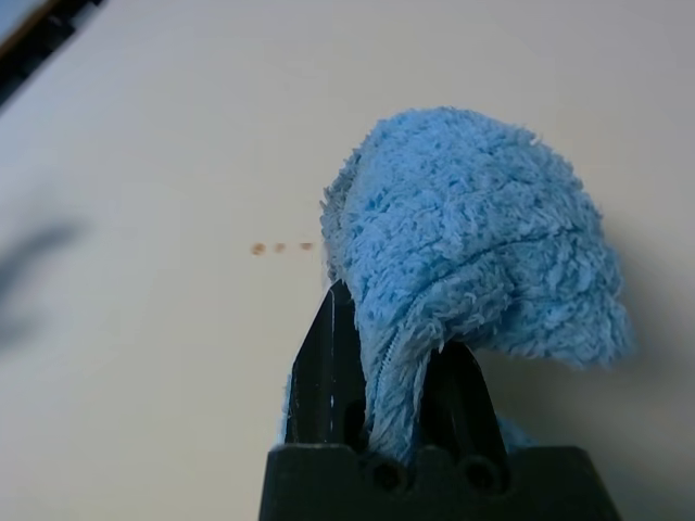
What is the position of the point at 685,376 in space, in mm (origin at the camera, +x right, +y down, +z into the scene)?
(100, 34, 123)

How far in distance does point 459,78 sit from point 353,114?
6.4 cm

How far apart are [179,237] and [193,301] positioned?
60mm

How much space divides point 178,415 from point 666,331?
0.20 meters

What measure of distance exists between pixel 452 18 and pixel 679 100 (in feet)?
0.47

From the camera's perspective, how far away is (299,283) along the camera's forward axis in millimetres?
209

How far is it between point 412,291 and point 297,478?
3.7 centimetres

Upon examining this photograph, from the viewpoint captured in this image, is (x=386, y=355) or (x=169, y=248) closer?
(x=386, y=355)

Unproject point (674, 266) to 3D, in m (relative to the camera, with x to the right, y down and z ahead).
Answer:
(0.107, 0.002, 0.136)

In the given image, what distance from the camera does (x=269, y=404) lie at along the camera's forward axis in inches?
7.14

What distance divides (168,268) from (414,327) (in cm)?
22.4

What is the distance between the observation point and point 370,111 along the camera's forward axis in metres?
0.25

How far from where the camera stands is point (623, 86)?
178mm

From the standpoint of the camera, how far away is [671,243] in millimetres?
140

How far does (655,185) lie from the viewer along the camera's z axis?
15.1cm

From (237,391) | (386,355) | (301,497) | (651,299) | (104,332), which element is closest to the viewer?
(301,497)

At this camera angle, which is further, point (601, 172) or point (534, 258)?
point (601, 172)

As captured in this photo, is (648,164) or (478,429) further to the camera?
(648,164)

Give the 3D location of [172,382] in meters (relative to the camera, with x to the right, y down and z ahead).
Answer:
(-0.086, 0.062, 0.215)

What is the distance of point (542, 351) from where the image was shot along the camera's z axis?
8.6 cm

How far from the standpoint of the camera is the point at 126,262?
11.56 inches

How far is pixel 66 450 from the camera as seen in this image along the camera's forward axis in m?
0.23

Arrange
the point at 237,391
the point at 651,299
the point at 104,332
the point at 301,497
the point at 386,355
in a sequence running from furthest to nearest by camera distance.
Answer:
the point at 104,332 → the point at 237,391 → the point at 651,299 → the point at 386,355 → the point at 301,497
